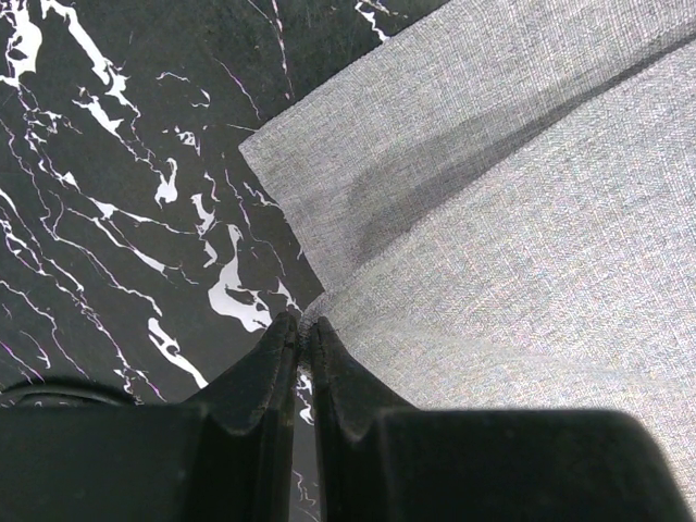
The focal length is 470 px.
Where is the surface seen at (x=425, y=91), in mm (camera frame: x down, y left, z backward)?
(-59, -27, -168)

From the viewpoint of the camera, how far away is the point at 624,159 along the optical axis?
0.169m

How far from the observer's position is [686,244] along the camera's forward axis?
18.1cm

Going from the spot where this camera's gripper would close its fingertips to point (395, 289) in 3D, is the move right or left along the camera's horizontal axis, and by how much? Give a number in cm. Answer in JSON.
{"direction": "right", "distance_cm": 3.4}

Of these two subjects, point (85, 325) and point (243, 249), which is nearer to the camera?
point (243, 249)

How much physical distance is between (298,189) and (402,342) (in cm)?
8.1

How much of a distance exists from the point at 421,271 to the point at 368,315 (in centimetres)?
3.1

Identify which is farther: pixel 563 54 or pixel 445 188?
pixel 445 188

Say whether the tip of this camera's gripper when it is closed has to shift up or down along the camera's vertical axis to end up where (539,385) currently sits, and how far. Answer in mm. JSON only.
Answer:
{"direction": "down", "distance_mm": 37}

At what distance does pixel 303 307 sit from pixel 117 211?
0.314ft

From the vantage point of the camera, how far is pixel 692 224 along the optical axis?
0.581 ft

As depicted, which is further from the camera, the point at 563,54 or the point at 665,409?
the point at 665,409

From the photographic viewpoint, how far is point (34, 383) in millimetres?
269

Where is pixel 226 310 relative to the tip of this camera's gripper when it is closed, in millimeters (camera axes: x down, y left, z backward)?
(5, 44, -76)

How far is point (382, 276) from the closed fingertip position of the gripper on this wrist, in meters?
0.055

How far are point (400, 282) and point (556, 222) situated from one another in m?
0.062

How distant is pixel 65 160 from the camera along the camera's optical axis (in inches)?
7.80

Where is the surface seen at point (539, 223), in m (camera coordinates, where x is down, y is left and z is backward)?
(-0.014, -0.071, -0.181)

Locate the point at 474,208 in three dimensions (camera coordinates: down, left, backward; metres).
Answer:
(-0.020, -0.047, -0.181)

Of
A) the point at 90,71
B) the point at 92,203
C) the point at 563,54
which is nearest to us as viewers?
the point at 563,54

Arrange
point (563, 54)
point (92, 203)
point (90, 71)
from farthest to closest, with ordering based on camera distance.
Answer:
point (92, 203) → point (90, 71) → point (563, 54)

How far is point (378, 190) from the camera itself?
0.187 metres

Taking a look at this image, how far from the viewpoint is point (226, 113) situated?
0.180 m

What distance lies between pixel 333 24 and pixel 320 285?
10.5 cm

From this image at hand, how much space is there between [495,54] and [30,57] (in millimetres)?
178

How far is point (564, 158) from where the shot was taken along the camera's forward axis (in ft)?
0.559

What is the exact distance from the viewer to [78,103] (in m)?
0.185
